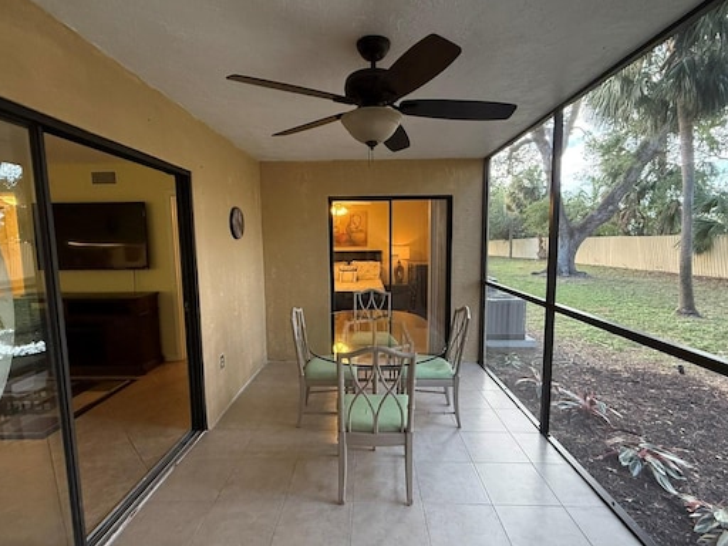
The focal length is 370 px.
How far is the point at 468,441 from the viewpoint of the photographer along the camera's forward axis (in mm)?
2636

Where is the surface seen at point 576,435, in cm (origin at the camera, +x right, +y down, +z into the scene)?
(151, 116, 262)

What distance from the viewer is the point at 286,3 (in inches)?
56.9

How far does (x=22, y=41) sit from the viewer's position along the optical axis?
1.39 metres

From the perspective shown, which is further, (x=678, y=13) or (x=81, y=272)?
(x=81, y=272)

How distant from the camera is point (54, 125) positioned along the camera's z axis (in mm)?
1533

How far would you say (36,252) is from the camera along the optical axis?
1498 mm

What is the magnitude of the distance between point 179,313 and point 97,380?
3.33ft

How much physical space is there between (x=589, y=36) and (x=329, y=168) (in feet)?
9.49

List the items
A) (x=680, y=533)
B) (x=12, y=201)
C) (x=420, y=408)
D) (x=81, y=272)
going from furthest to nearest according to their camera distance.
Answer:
1. (x=81, y=272)
2. (x=420, y=408)
3. (x=680, y=533)
4. (x=12, y=201)

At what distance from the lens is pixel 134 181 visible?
4.08 meters

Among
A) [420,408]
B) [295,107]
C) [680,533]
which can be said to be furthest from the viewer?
[420,408]

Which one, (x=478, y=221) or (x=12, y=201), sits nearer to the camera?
(x=12, y=201)

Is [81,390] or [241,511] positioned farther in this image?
[81,390]

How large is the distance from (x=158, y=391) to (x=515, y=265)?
3579mm

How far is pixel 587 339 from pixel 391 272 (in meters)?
2.40

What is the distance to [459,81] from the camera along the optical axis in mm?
2188

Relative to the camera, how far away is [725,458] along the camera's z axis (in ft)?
5.38

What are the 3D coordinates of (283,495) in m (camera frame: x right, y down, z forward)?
(-0.45, 1.25, 2.07)

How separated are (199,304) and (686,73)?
3.10 m

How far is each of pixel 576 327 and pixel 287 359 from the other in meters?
3.11

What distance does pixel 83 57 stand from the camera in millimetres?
1678

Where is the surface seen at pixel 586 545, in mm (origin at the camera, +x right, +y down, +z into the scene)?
(1046, 1284, 1721)
